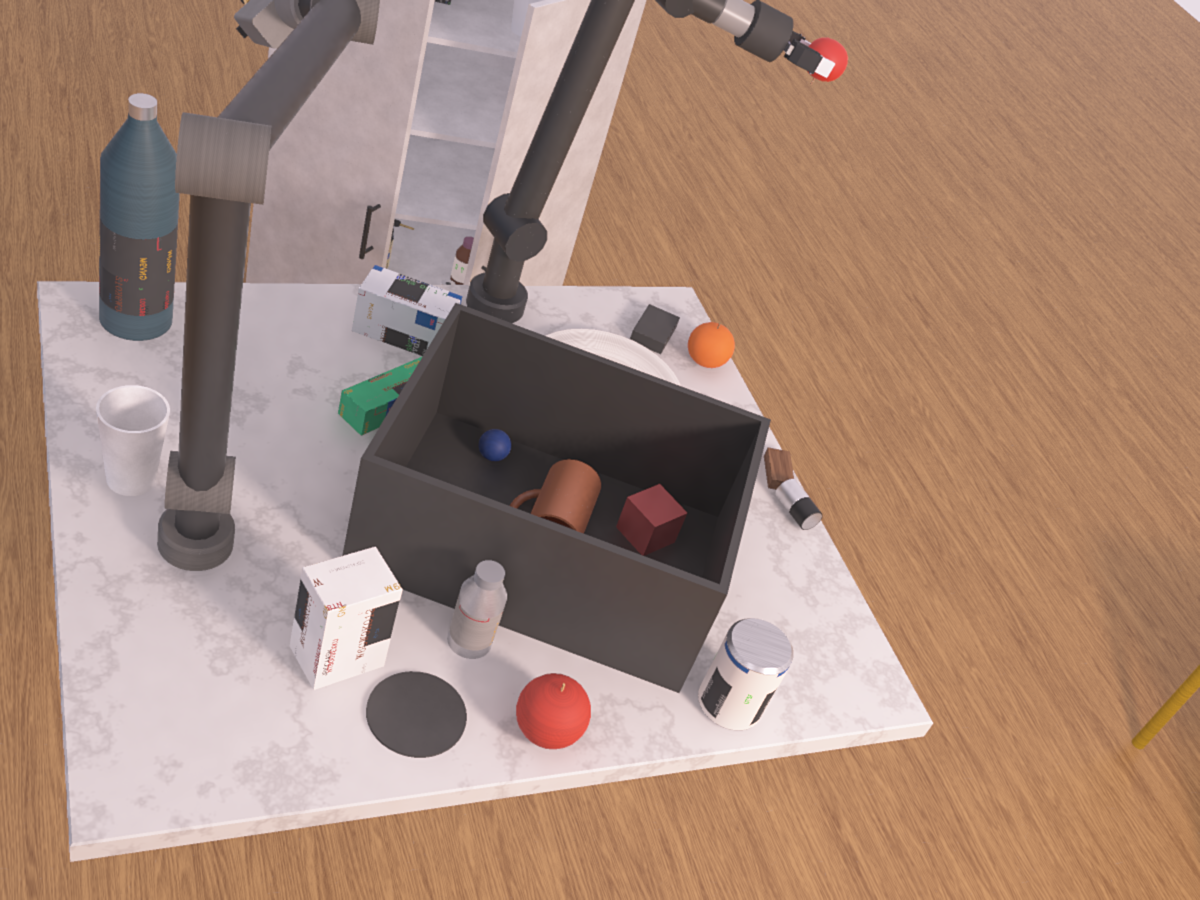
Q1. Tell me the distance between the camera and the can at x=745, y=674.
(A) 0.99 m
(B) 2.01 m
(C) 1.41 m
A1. C

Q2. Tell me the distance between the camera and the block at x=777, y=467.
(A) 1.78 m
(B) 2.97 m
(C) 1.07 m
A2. A

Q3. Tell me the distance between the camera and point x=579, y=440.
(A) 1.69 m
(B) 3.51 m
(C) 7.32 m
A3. A

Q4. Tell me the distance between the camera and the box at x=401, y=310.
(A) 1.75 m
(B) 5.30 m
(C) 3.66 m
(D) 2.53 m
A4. A

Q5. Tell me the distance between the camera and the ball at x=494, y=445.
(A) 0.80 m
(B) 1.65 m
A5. B

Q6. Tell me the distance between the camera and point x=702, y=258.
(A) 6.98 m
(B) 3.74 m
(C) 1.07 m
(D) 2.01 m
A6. B

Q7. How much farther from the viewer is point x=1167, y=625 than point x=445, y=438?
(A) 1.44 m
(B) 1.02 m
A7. A

